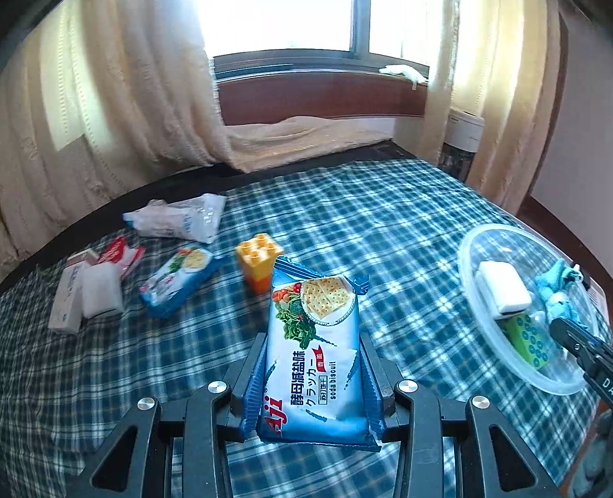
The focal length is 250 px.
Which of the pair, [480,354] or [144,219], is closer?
[480,354]

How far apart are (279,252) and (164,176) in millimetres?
341

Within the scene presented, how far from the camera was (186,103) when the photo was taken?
0.914 ft

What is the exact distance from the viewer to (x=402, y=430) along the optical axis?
0.195ft

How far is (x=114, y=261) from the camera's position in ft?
0.77

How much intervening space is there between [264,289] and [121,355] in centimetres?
16.0

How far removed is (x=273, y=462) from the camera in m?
0.12

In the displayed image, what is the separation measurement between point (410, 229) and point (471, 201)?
0.566 feet

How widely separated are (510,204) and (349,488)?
1.46 metres

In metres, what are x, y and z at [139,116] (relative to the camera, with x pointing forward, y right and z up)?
(0.261, -0.238, 0.195)

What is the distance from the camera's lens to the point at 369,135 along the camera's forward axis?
51.6cm

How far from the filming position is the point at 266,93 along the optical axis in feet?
1.33

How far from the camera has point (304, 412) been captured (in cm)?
8.2

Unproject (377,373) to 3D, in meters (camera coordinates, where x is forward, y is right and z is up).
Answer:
(0.083, 0.027, -0.047)

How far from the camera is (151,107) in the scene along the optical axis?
0.25m

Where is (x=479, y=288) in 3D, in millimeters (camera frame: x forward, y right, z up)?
(205, 174, -35)

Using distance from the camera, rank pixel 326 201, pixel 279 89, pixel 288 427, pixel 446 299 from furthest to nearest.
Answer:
pixel 279 89, pixel 326 201, pixel 446 299, pixel 288 427

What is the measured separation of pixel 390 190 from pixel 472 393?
0.984ft

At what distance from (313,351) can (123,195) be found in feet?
1.56

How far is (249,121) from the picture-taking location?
0.43 metres

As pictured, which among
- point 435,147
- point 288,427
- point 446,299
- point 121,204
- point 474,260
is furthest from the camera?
point 435,147

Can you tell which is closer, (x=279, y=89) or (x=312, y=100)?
(x=279, y=89)

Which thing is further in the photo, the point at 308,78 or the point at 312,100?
the point at 312,100
